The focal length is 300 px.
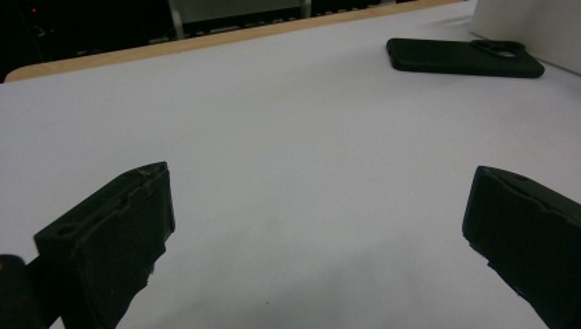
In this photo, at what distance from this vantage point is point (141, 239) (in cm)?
7.2

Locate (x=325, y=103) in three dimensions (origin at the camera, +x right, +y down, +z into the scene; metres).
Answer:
(0.033, -0.059, 0.284)

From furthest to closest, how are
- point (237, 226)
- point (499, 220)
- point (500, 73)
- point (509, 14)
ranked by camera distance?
1. point (509, 14)
2. point (500, 73)
3. point (237, 226)
4. point (499, 220)

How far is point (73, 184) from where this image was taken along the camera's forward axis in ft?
0.67

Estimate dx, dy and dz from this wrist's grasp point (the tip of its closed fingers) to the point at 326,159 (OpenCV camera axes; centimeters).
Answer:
(1.8, -1.1, 11.3)

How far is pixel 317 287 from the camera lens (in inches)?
6.08

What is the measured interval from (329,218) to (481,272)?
0.287 feet

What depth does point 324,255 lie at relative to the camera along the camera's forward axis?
0.17 m

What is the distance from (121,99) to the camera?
0.29m

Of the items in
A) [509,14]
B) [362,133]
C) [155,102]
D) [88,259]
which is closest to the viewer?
[88,259]

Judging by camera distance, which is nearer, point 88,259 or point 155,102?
point 88,259

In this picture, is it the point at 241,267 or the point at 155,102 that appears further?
the point at 155,102

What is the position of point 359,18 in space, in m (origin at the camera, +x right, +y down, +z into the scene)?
(0.121, -0.256, 0.517)

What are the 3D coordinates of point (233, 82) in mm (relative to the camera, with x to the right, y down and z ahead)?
(-60, -86, 312)

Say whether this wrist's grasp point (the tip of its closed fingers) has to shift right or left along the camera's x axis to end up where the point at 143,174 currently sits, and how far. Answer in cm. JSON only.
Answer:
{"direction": "left", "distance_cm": 4.8}

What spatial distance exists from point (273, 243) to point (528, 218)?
0.415 ft

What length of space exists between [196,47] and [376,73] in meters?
0.26

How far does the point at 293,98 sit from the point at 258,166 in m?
0.10

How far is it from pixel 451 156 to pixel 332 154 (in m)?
0.09

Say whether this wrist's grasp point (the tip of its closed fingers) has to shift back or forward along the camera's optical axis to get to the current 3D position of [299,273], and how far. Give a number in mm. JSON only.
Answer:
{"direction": "forward", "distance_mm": 46}

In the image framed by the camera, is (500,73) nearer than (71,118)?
No

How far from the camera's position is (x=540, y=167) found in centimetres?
22.2

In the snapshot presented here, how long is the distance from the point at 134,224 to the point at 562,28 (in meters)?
0.46

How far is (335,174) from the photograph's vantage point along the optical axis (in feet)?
0.70

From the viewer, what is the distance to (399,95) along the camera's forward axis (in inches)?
11.73

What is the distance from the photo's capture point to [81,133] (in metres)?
0.25

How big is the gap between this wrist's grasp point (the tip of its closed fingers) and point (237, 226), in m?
0.09
